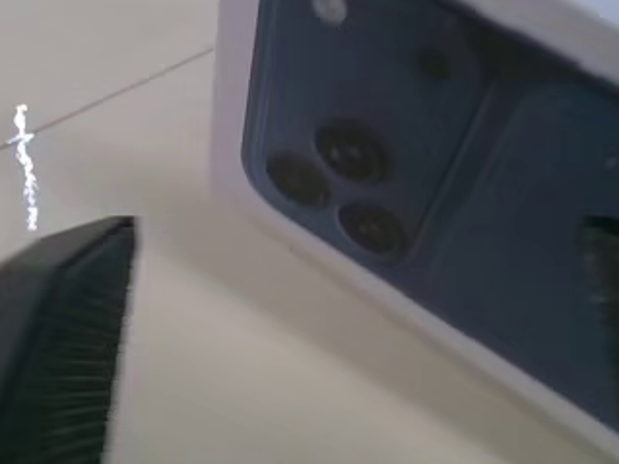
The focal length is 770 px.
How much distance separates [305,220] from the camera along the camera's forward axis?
0.218 meters

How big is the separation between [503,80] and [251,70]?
7.0cm

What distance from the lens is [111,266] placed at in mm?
91

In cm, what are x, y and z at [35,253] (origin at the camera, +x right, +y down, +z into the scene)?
(-3.0, 0.2, 8.4)

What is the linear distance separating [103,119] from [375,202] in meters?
0.146

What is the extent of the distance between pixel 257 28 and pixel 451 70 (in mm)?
52

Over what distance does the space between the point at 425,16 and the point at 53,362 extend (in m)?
0.102

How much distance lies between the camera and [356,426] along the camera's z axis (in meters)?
0.205

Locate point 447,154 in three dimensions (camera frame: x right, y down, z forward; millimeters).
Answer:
(29, -17, 162)

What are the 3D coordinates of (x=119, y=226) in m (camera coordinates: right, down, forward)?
(-0.024, -0.001, 0.097)

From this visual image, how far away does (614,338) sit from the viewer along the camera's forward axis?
0.094 meters

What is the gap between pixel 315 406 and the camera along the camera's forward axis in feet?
0.680

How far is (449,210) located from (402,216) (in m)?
0.017

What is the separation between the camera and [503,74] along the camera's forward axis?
0.462 feet

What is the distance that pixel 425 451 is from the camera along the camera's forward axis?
203mm

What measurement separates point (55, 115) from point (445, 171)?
18.3 cm

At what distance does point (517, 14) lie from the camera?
132mm

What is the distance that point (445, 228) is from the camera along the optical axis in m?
0.179
